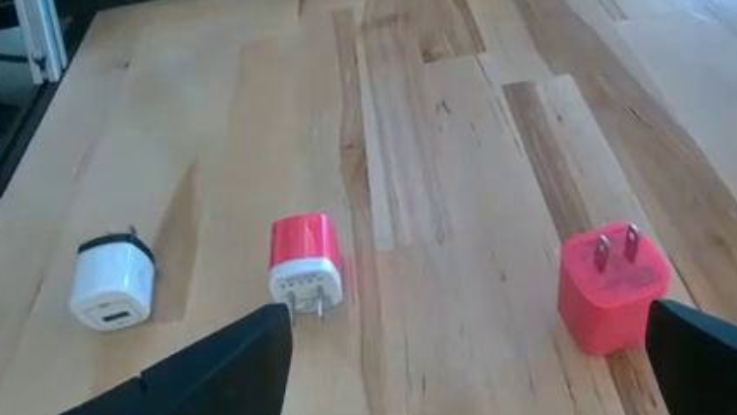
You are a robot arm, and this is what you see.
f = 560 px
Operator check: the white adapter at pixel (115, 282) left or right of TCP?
left
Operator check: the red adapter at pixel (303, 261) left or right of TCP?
left
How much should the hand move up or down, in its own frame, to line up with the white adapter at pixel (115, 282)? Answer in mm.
down 55
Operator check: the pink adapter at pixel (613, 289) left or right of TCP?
right
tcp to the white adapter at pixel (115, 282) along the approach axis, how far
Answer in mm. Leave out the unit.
128
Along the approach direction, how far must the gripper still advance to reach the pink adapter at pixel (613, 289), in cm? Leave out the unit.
8.6
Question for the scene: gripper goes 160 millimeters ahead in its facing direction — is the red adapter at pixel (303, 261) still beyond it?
No.
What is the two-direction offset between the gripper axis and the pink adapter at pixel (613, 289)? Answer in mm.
right 56 / down 37
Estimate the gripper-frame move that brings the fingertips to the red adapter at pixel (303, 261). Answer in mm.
left 64 / down 42 / forward 122
